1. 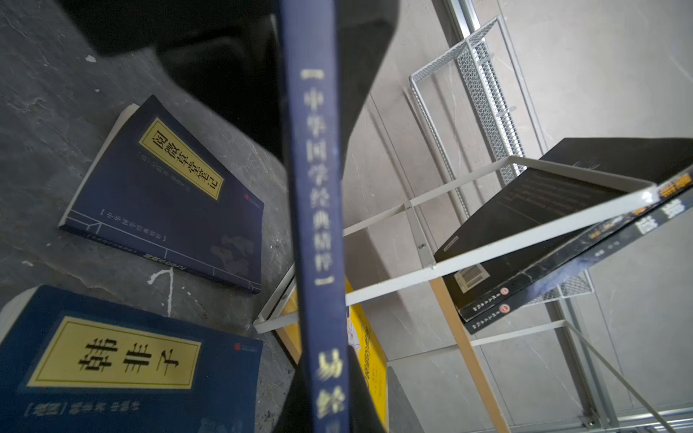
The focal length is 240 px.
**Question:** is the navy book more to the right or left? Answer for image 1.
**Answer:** Left.

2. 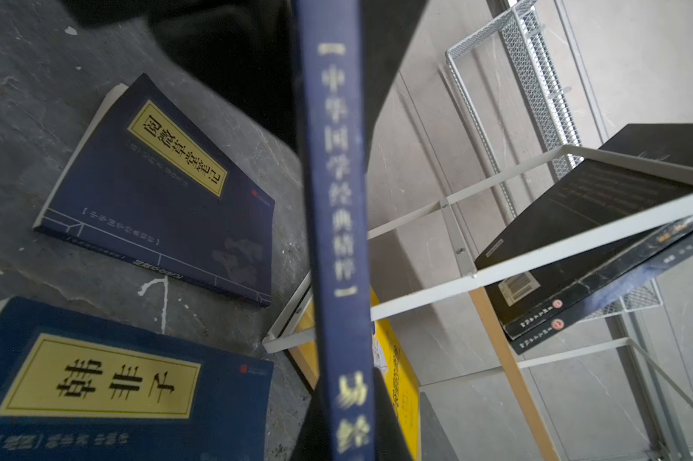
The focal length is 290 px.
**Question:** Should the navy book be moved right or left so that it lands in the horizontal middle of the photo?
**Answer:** Right.

